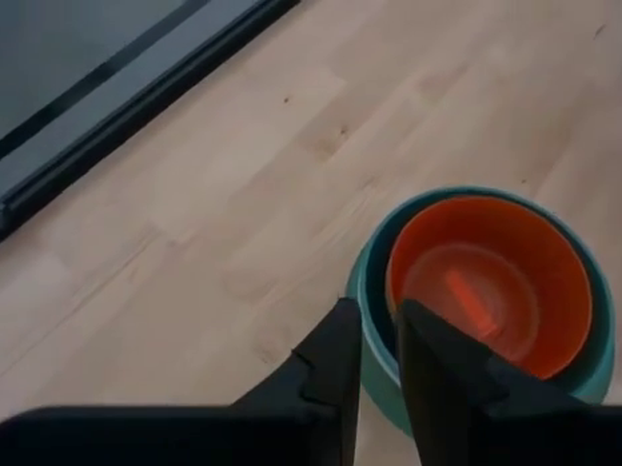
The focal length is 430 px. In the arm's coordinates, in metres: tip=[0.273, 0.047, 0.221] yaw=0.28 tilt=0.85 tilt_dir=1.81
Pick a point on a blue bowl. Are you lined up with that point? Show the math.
Blue bowl: at (583, 379)
Going straight down, the gripper lands at: (343, 424)
Offset right in the picture ~ 0.128 m
Offset up in the picture ~ 0.012 m
Picture right, in the arm's axes = (cos(yaw), sin(yaw)) = (cos(0.28), sin(0.28)) = (0.961, 0.276)
Picture up, in the arm's axes = (-sin(yaw), cos(yaw)) = (-0.276, 0.961)
Move = offset right * picture right + offset up * picture up = 0.128 * (0.961, 0.276) + 0.012 * (-0.276, 0.961) = (0.120, 0.047) m
Target = tip + move = (0.273, 0.047) + (0.120, 0.047) = (0.393, 0.094) m
Distance to move = sqrt(0.120**2 + 0.047**2) = 0.129 m
Lined up (within 0.02 m)? 0.129 >= 0.02, so no
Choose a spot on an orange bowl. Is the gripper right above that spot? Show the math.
Orange bowl: at (486, 265)
Going straight down, the gripper lands at: (343, 424)
Offset right in the picture ~ 0.096 m
Offset up in the picture ~ 0.094 m
Picture right, in the arm's axes = (cos(yaw), sin(yaw)) = (cos(0.28), sin(0.28)) = (0.961, 0.276)
Picture up, in the arm's axes = (-sin(yaw), cos(yaw)) = (-0.276, 0.961)
Move = offset right * picture right + offset up * picture up = 0.096 * (0.961, 0.276) + 0.094 * (-0.276, 0.961) = (0.066, 0.117) m
Target = tip + move = (0.273, 0.047) + (0.066, 0.117) = (0.339, 0.164) m
Distance to move = sqrt(0.066**2 + 0.117**2) = 0.134 m
Lined up (within 0.02 m)? 0.134 >= 0.02, so no
